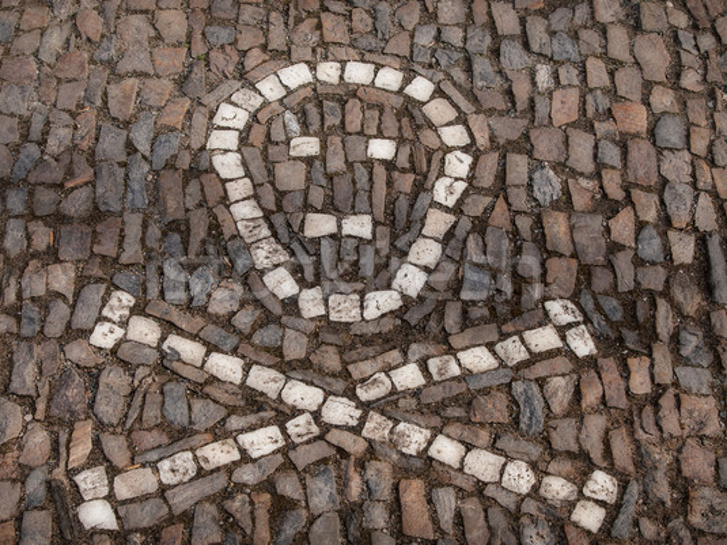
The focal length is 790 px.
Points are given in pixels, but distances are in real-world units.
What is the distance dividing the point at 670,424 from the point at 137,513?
104 inches

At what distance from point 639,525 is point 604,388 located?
686mm

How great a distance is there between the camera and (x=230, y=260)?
435 cm

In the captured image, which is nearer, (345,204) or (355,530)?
(355,530)

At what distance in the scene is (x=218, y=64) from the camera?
494 centimetres

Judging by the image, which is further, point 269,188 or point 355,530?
point 269,188

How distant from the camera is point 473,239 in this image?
446 centimetres

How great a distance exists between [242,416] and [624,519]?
6.24 feet

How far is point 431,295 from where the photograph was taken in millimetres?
4322

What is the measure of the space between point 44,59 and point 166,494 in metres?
2.83

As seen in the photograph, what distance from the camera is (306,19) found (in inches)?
204

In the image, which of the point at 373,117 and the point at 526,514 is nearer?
the point at 526,514

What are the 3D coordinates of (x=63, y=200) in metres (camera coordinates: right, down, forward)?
(-1.68, -0.40, 4.41)

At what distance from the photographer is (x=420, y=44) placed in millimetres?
5131

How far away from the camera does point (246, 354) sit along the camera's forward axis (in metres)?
4.11

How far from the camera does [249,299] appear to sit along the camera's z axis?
14.0 ft

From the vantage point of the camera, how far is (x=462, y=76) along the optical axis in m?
5.02

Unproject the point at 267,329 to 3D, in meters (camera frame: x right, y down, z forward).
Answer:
(-0.51, 0.30, 4.19)

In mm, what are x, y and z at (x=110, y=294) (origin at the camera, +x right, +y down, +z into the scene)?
(-1338, 115, 4168)

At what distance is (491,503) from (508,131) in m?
2.23

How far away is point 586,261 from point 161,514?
260cm
